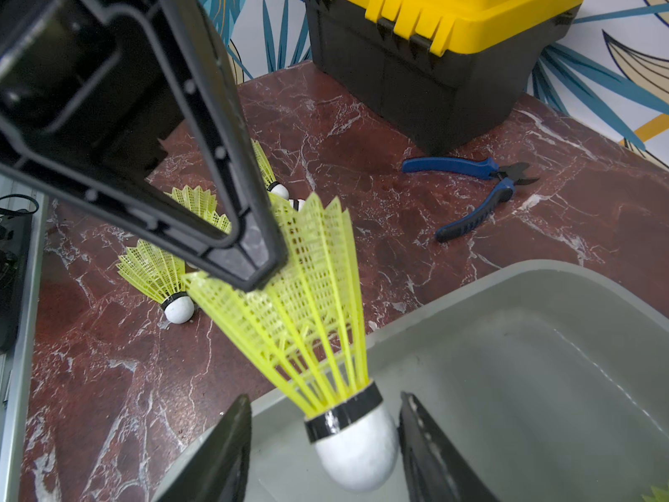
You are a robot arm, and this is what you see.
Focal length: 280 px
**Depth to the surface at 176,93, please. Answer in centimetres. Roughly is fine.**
7 cm from the camera.

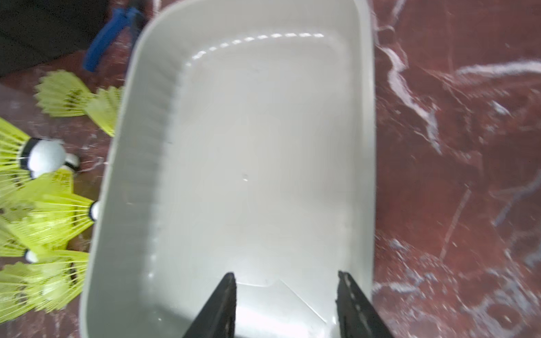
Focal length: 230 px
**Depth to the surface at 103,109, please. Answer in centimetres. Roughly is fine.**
30 cm from the camera.

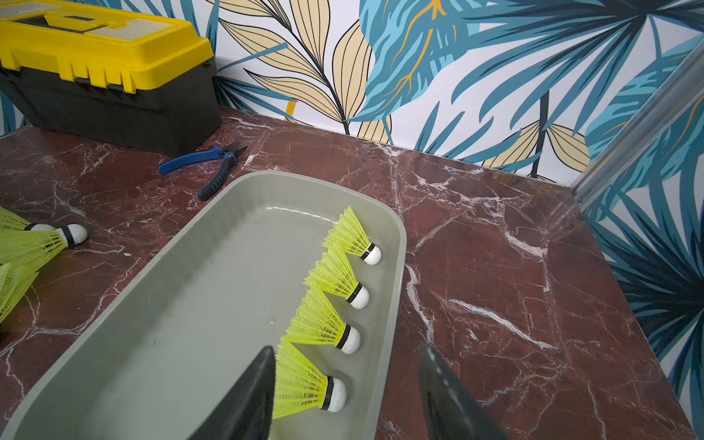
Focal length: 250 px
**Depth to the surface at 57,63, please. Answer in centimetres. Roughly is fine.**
36 cm from the camera.

